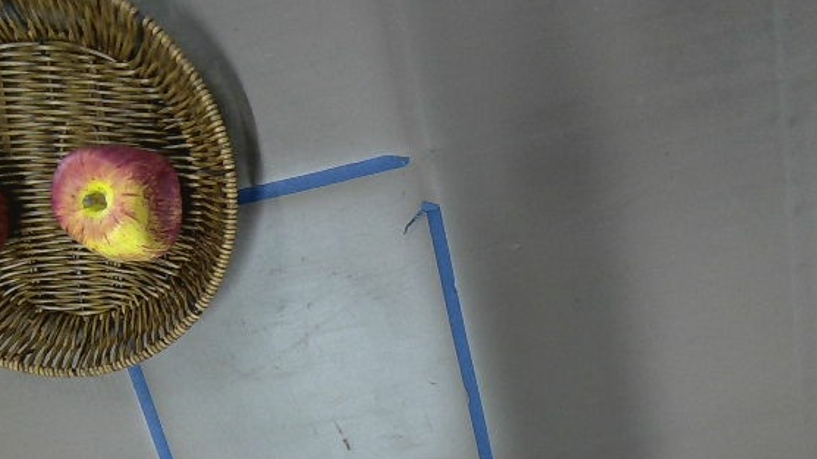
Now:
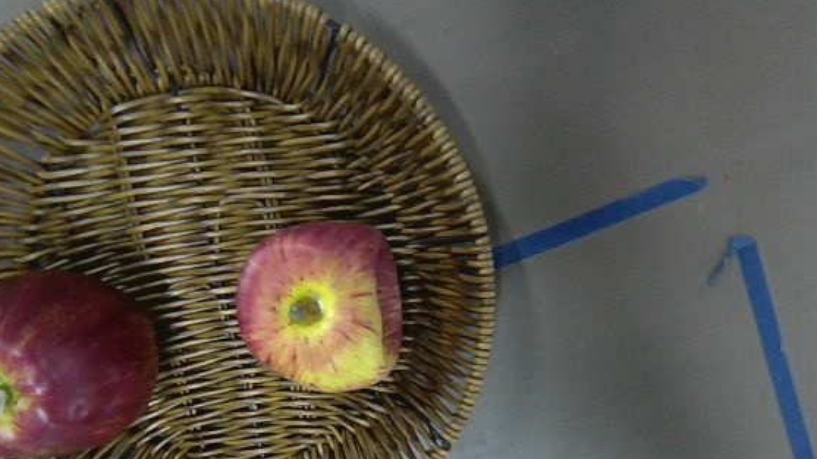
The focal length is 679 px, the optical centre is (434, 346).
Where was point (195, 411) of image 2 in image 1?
[36, 269]
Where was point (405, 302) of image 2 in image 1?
[189, 212]
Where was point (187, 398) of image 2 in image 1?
[31, 259]
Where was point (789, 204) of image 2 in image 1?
[461, 184]
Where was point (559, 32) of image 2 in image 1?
[310, 42]
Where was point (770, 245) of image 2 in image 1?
[448, 211]
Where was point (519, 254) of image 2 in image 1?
[277, 192]
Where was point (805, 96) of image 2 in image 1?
[474, 111]
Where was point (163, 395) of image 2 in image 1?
[14, 255]
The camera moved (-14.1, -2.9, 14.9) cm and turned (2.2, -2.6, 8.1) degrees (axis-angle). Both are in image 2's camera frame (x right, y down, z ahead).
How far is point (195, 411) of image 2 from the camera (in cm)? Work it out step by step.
Same point in image 1: (36, 269)
Lens distortion: small
With the camera's turn undone = (36, 269) rotated by (-2.2, 2.6, -8.1) degrees = (72, 350)
Disparity in x = 72 - 195 = -123 px
Pixels from centre = 72 - 434 = -362 px
Depth = (focal length * move right - pixels from centre * move ahead) / disparity = (679 * (-14.1) - (-362) * 14.9) / (-123) = (-9573.9 - (-5393.8)) / (-123) = -4180.1 / (-123) = 34.0 cm
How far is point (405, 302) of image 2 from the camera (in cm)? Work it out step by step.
Same point in image 1: (189, 212)
Lens distortion: small
With the camera's turn undone = (189, 212) rotated by (-2.2, 2.6, -8.1) degrees = (210, 274)
Disparity in x = 210 - 405 = -195 px
Pixels from centre = 210 - 434 = -224 px
Depth = (focal length * move right - pixels from centre * move ahead) / disparity = (679 * (-14.1) - (-224) * 14.9) / (-195) = (-9573.9 - (-3337.6)) / (-195) = -6236.3 / (-195) = 32.0 cm
